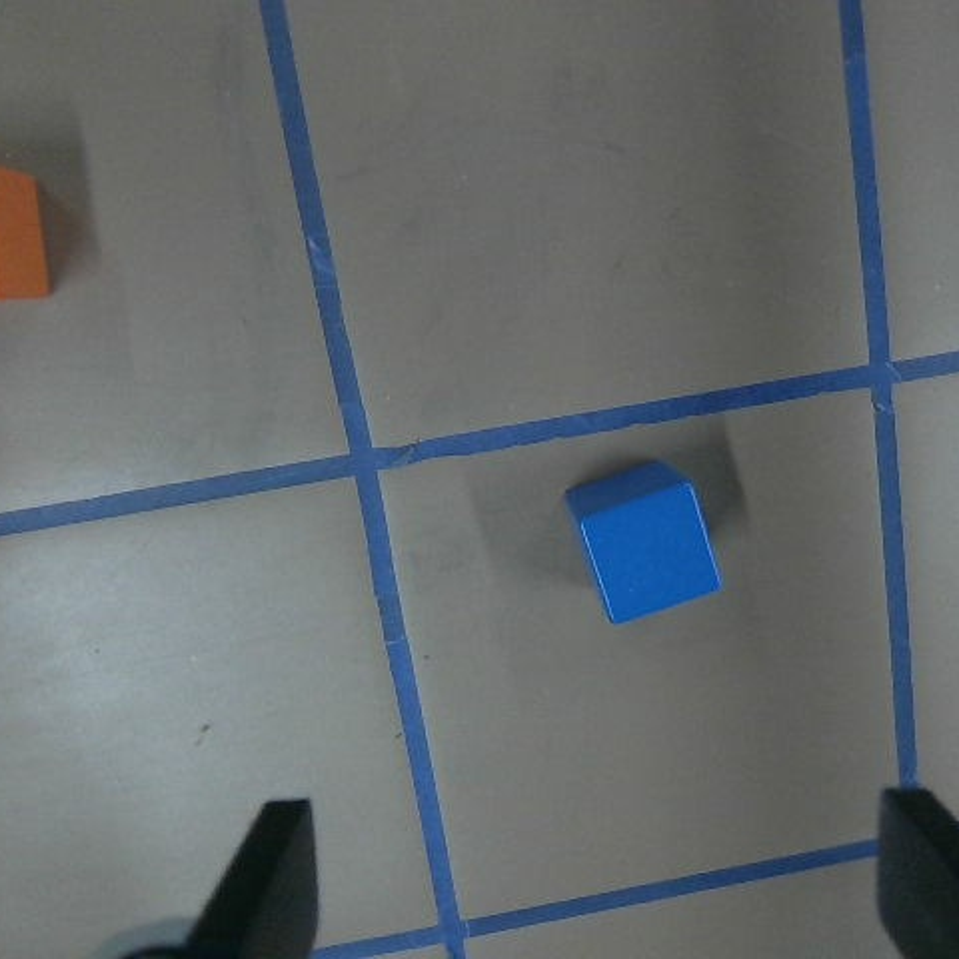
gap between jaw tips and the blue block (inches)?
Around 9 inches
